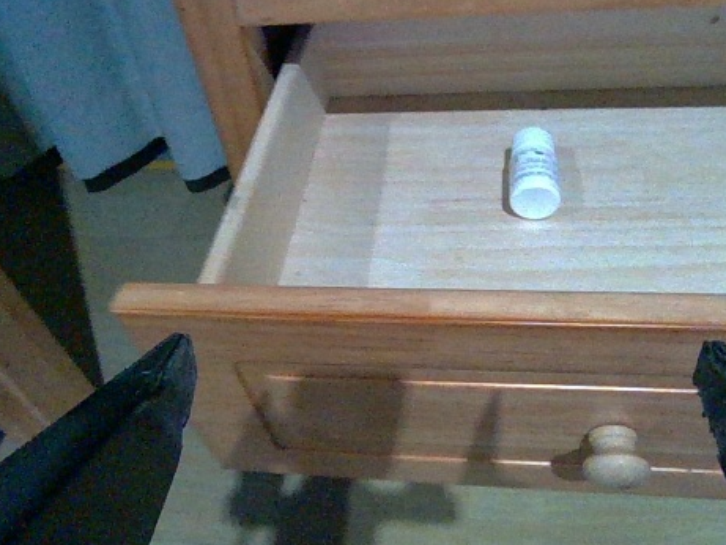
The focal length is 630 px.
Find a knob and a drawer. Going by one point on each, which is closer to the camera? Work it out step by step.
Knob: pixel (613, 465), depth ≈ 23.9 cm
Drawer: pixel (389, 326), depth ≈ 21.3 cm
Compare the depths: 21.3 < 23.9
Closer to the camera: drawer
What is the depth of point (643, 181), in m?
0.389
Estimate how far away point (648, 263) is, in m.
0.349
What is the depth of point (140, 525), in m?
0.085
